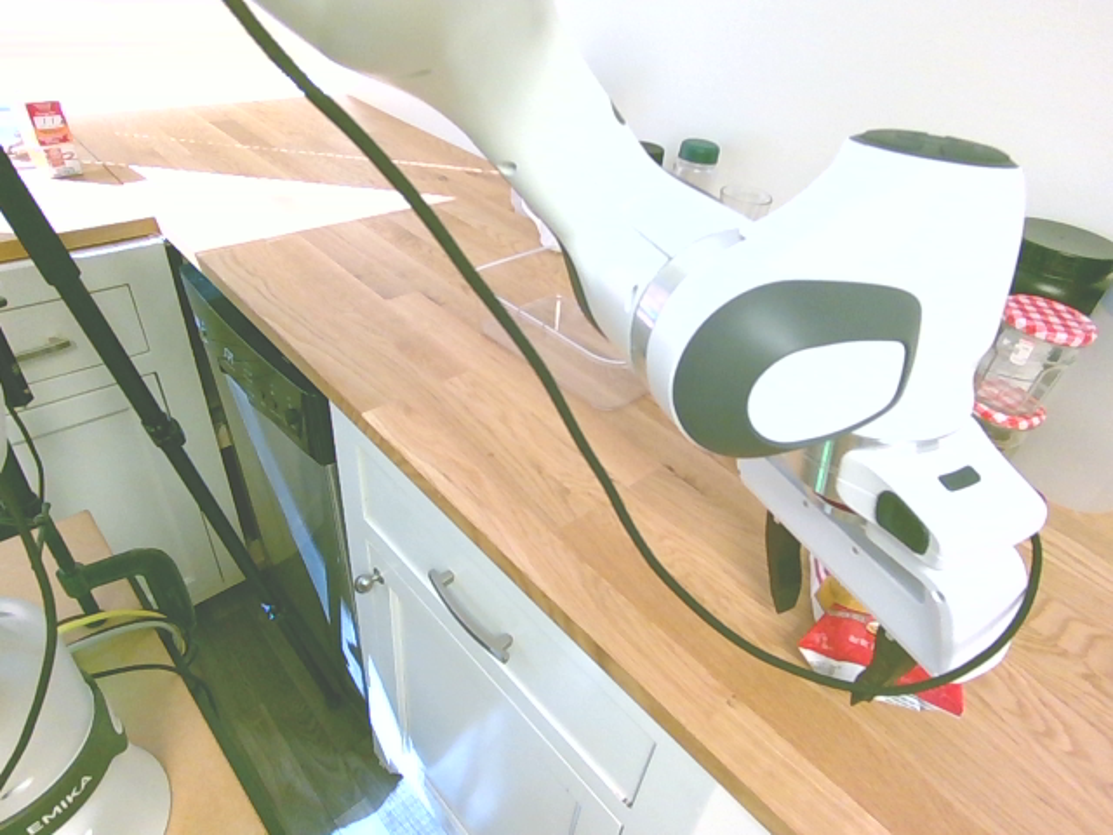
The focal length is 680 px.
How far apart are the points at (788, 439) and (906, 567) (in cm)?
13.7
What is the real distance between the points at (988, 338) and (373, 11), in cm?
28.2
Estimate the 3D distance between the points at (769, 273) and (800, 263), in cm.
1.4
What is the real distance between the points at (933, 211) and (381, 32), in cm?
21.5
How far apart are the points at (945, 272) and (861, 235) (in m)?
0.041
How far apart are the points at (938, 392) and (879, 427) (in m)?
0.030
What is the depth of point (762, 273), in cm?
26.8
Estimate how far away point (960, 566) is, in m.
0.310
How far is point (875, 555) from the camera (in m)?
0.377
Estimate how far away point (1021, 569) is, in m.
0.326
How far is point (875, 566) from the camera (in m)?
0.379
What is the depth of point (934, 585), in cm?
33.7
